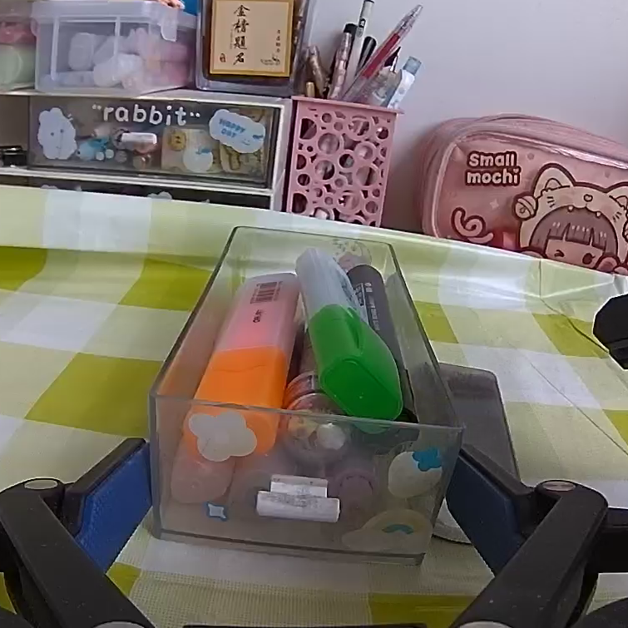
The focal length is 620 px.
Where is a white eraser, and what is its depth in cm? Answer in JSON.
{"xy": [276, 506], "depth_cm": 13.3}
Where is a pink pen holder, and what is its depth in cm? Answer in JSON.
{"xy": [341, 141], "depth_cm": 41.9}
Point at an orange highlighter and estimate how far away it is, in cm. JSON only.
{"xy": [203, 464], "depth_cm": 13.1}
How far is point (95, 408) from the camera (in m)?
0.206
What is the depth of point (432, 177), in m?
0.411
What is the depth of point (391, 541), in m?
0.139
